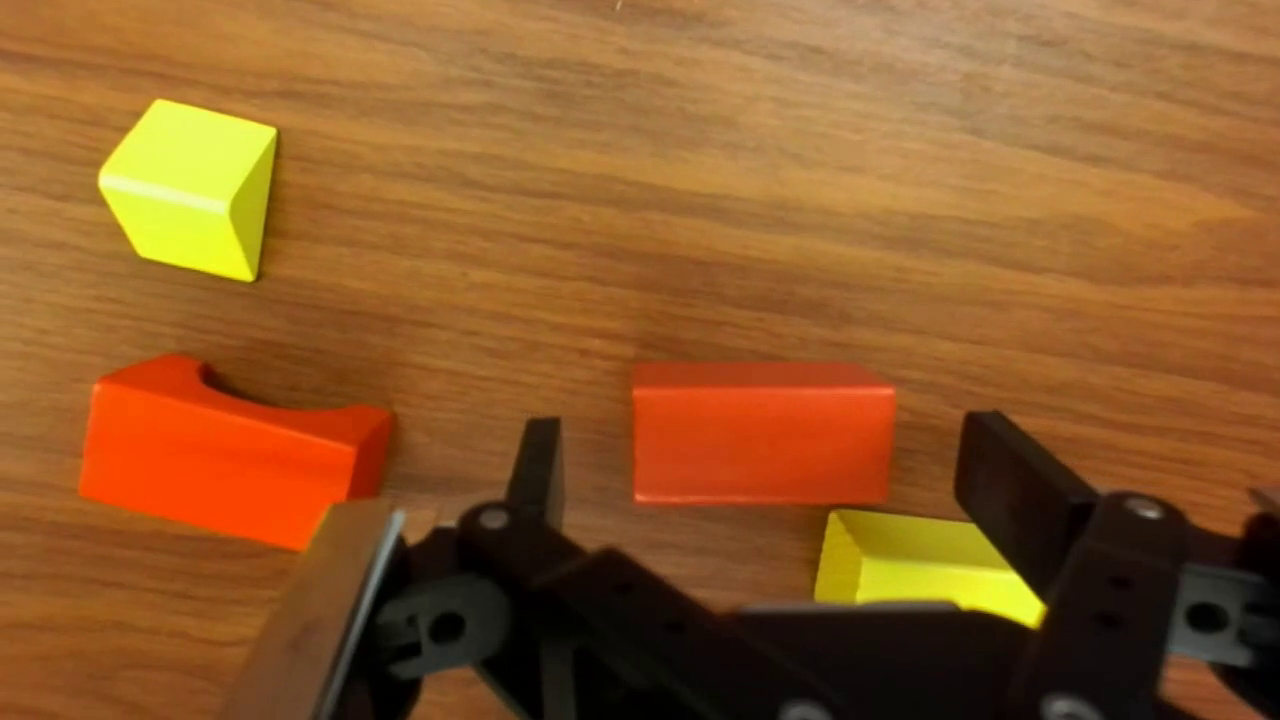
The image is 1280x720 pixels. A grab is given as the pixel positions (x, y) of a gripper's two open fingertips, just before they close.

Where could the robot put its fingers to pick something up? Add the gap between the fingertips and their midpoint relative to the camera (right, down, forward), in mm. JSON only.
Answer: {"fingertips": [[745, 508], [748, 323]], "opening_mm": 50, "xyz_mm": [27, 15, 192]}

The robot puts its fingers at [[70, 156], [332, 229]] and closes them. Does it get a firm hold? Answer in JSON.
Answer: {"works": true}

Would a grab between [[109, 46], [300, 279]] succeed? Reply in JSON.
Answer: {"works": false, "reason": "slips"}

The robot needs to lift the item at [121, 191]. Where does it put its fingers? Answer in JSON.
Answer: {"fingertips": [[95, 168], [310, 218]]}

